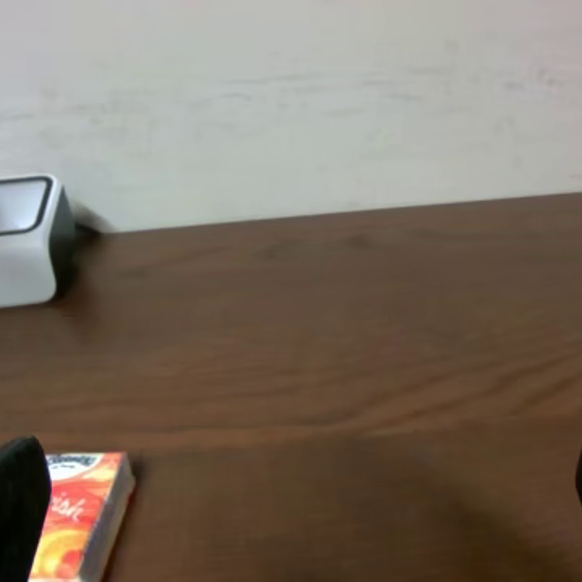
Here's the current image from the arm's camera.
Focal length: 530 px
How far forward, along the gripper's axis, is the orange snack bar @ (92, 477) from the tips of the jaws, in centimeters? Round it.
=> About 13 centimeters
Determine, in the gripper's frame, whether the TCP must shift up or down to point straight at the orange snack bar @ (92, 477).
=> Down
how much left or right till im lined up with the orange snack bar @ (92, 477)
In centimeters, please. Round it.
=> 11 centimeters left
